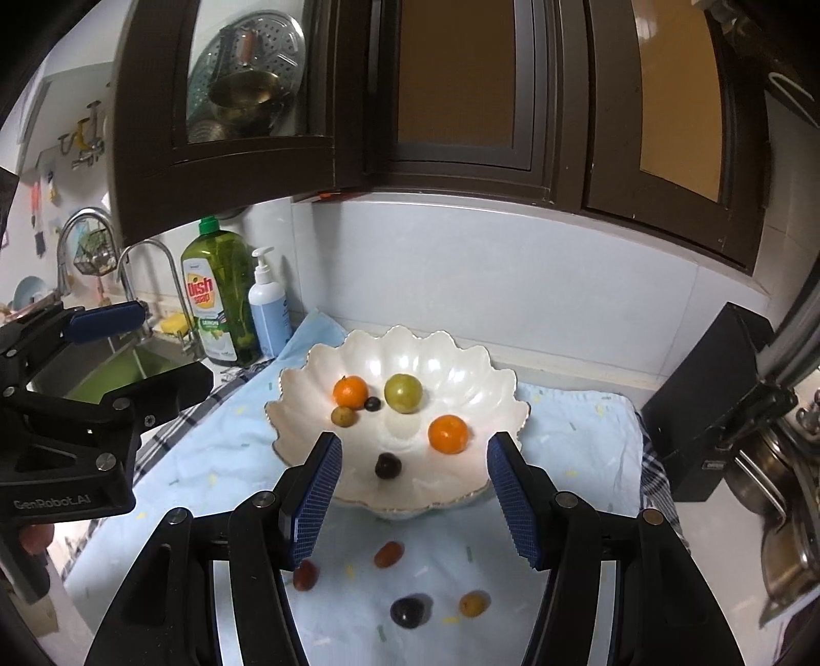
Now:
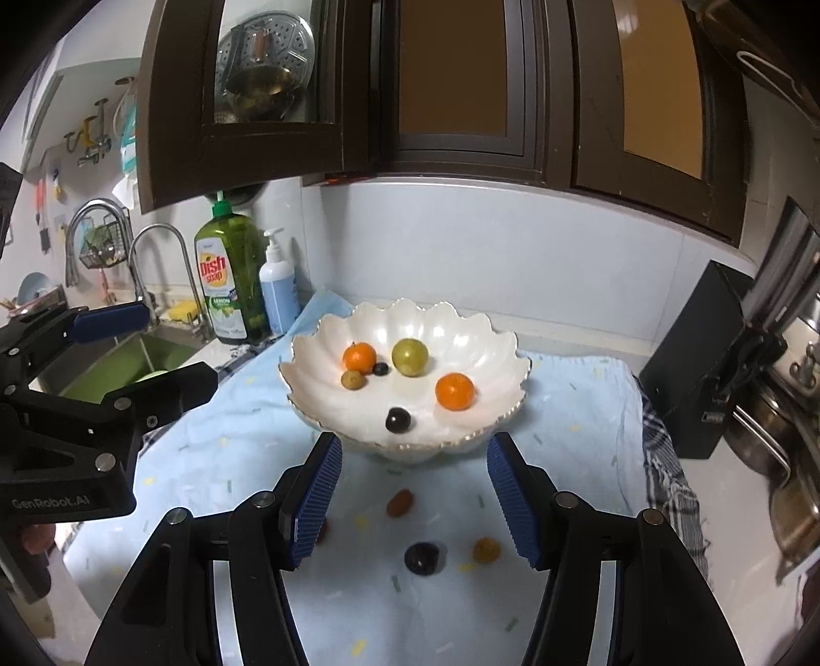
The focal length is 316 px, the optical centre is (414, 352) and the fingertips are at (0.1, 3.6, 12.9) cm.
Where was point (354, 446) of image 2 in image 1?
[341, 500]
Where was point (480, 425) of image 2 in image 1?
[473, 475]
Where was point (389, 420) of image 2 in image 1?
[379, 467]
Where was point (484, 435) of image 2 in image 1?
[475, 494]
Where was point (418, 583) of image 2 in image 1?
[403, 634]
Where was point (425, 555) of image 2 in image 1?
[410, 610]
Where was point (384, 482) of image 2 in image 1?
[372, 531]
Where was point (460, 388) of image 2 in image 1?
[454, 433]
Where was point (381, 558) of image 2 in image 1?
[367, 607]
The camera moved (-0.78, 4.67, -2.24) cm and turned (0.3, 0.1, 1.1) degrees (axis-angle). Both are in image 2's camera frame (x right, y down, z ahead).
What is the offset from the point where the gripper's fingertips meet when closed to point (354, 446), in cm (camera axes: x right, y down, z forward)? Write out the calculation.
Match in image 1: (341, 500)
Lens distortion: too large to triangulate
Depth ≈ 25.8 cm
Right of the camera ≈ -5.1 cm
Down from the camera ≈ 8.0 cm
From the fingertips = (right, down, depth) - fingertips = (-5.1, 8.0, 25.8) - (0.1, 3.6, 12.9) = (-5.2, 4.4, 12.9) cm
Between the fingers? no
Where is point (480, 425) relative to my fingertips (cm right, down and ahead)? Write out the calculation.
Match in image 1: (473, 475)
Lens distortion: too large to triangulate
Depth ≈ 31.9 cm
Right of the camera ≈ 6.9 cm
Down from the camera ≈ 7.7 cm
From the fingertips = (right, down, depth) - fingertips = (6.9, 7.7, 31.9) - (0.1, 3.6, 12.9) = (6.8, 4.1, 19.0) cm
Between the fingers? no
